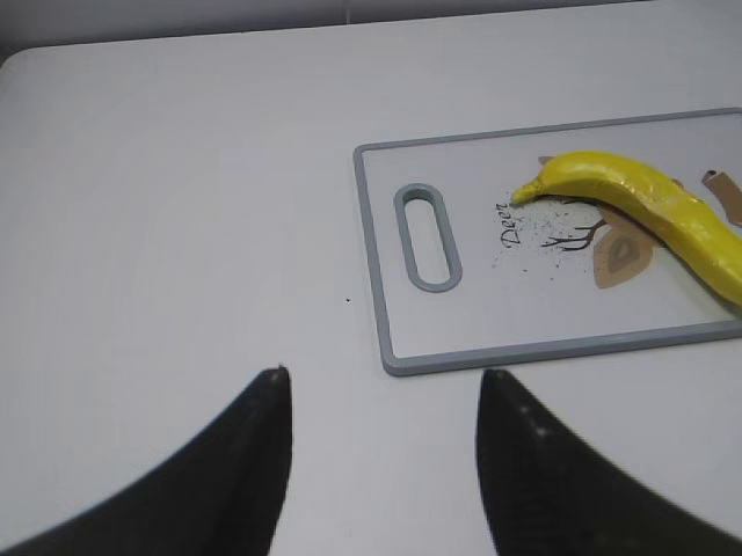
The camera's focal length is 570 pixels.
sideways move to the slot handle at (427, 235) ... Right by 3.7cm.
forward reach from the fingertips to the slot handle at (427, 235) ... 30.1cm.
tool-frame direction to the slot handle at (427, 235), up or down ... Down.
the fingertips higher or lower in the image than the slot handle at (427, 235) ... Lower.
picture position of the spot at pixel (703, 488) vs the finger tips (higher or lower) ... Lower.
